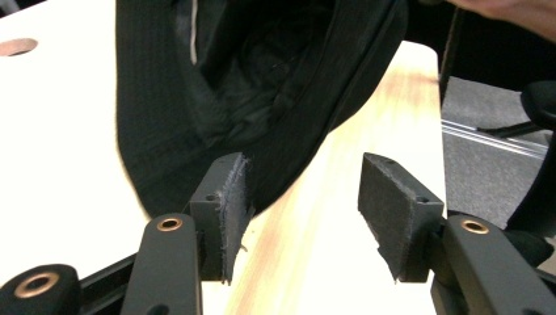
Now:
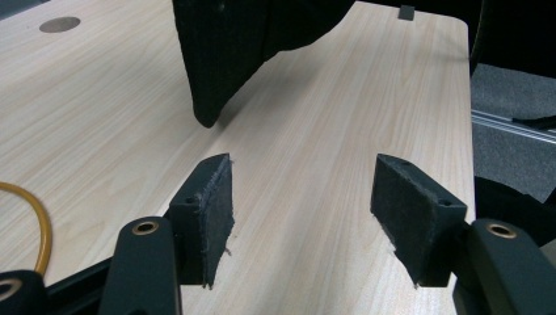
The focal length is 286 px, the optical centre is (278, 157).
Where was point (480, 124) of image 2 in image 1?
[448, 133]
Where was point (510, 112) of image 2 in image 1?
[474, 121]
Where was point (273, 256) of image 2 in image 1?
out of view
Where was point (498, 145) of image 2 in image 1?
[465, 153]
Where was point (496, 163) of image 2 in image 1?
[463, 171]
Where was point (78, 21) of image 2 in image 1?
[34, 45]
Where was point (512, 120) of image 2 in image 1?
[476, 129]
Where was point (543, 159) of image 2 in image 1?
[504, 166]
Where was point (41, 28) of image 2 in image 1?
out of view
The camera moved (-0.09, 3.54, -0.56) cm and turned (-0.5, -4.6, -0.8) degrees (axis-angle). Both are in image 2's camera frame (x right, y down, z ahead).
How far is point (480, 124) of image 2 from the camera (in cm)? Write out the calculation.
Same point in image 1: (448, 133)
Lens distortion: small
With the camera's turn undone = (448, 133) rotated by (0.5, 4.6, 0.8) degrees = (481, 132)
Parallax in y = 132 - 124 = 8 px, too small to triangulate
Depth by eye ≈ 125.2 cm
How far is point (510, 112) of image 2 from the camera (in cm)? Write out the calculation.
Same point in image 1: (474, 121)
Lens distortion: small
With the camera's turn undone = (474, 121) rotated by (0.5, 4.6, 0.8) degrees = (511, 119)
Parallax in y = 119 - 112 = 7 px, too small to triangulate
Depth by eye ≈ 130.9 cm
